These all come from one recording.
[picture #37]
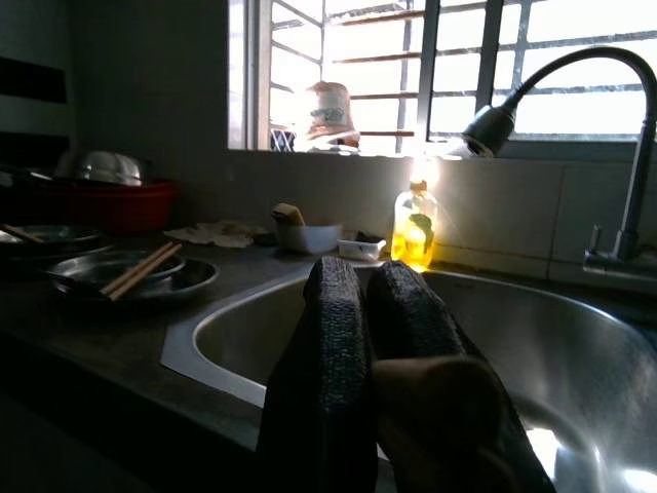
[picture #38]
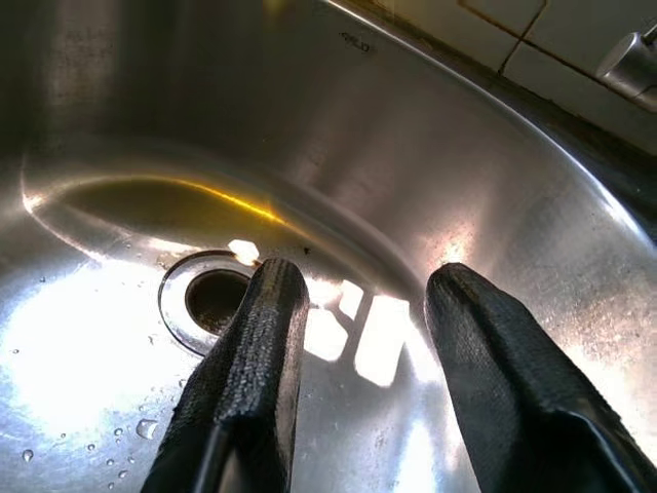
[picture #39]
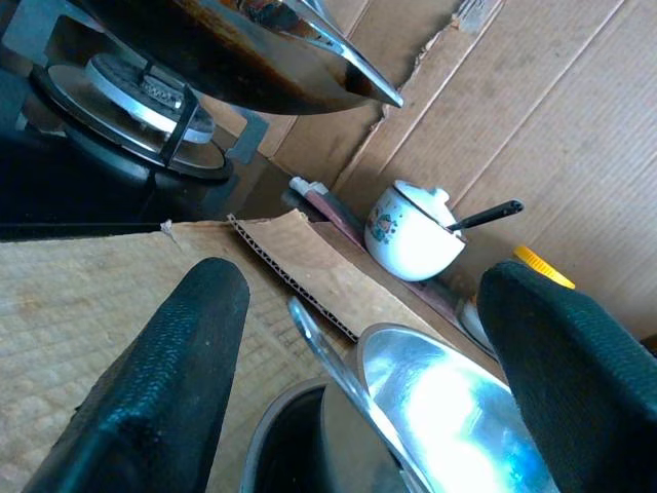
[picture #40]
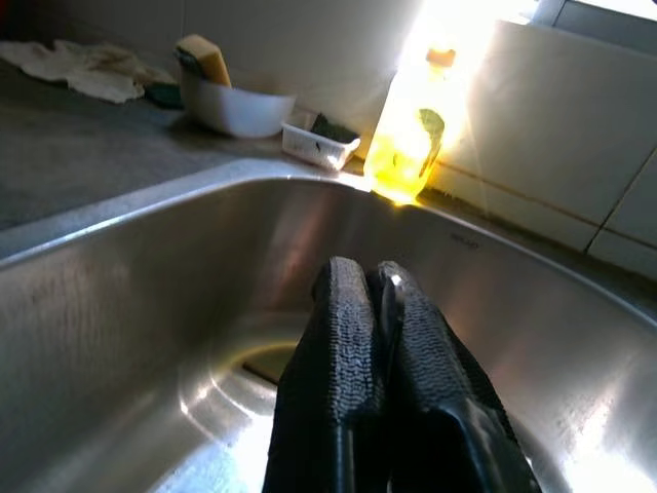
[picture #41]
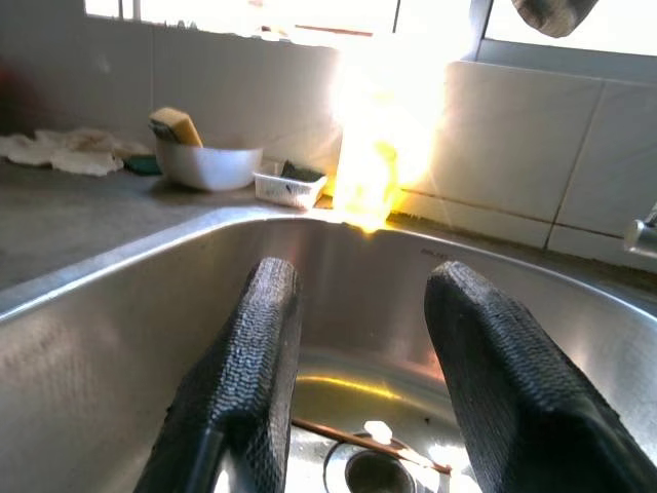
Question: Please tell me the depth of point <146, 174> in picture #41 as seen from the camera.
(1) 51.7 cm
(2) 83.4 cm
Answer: 1

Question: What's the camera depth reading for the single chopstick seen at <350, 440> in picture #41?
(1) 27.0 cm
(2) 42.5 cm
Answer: 2

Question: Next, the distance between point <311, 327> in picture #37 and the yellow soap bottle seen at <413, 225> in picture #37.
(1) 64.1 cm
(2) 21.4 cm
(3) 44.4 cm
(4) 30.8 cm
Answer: 1

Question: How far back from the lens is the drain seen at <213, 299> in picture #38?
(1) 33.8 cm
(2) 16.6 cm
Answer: 1

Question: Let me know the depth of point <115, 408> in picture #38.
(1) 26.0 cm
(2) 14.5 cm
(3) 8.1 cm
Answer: 1

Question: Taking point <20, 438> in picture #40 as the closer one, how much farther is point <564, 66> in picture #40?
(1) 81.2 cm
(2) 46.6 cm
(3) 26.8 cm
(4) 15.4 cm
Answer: 4

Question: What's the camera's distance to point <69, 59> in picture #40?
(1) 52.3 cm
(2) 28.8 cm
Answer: 1

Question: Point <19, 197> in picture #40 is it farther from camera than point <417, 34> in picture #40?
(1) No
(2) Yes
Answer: 1

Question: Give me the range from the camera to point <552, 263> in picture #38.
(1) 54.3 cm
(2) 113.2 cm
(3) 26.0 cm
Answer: 3

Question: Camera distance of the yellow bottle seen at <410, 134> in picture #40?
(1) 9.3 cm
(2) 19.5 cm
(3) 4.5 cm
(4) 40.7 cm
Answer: 4

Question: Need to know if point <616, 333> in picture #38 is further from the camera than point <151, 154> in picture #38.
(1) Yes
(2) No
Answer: 2

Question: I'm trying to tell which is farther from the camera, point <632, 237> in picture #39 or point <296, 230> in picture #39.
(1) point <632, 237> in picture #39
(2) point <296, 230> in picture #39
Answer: 1

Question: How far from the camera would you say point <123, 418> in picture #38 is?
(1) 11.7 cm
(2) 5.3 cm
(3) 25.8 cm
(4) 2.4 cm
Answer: 3

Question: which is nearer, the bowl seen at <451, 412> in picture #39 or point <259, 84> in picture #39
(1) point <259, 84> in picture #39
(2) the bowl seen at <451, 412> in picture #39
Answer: 2

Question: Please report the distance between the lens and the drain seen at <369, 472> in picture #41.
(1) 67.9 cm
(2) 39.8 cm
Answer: 2

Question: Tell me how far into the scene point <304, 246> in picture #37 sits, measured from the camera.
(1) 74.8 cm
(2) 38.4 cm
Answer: 1

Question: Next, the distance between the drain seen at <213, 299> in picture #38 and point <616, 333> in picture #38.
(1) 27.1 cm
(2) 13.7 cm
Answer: 1

